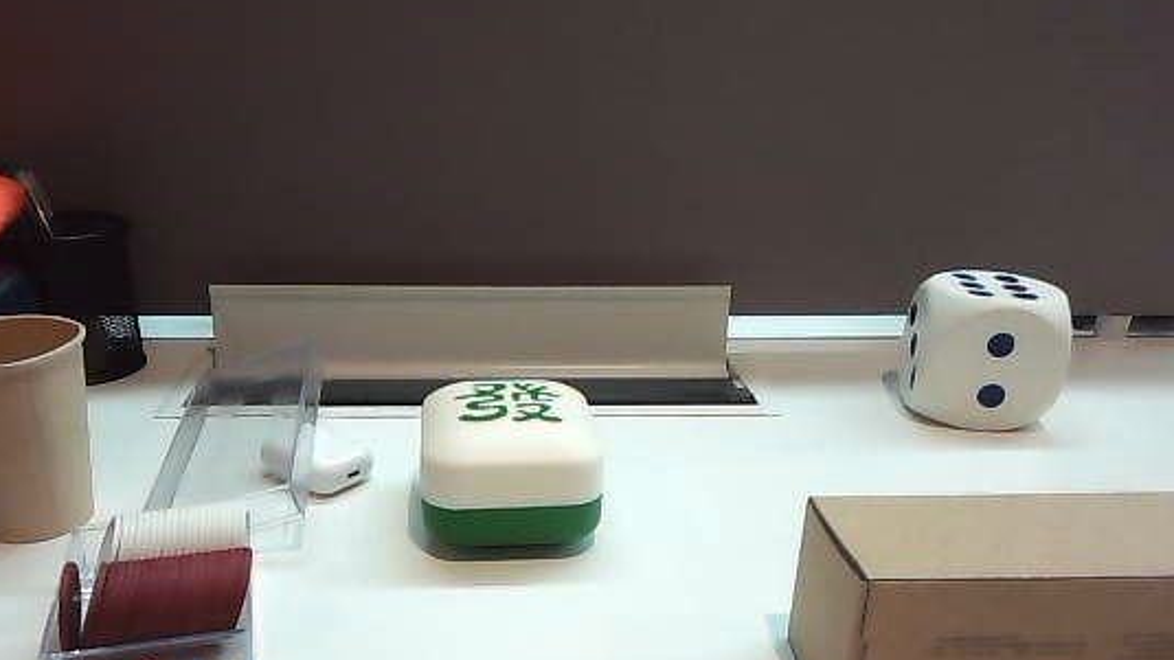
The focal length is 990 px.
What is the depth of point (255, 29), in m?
0.66
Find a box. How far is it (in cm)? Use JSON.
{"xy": [951, 615], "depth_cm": 34.0}
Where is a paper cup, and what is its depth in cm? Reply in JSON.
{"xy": [5, 376], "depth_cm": 44.7}
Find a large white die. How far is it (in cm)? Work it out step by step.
Pixel: (984, 365)
Edge pixels: (984, 270), (984, 428)
Size in pixels = 428 − 270 = 158 px
Actual size ≈ 10.2 cm
Depth = focal length × actual size ÷ size in pixels = 990 × 10.2 ÷ 158 = 63.9 cm
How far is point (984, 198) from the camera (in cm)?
73.6
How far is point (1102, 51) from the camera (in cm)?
68.8
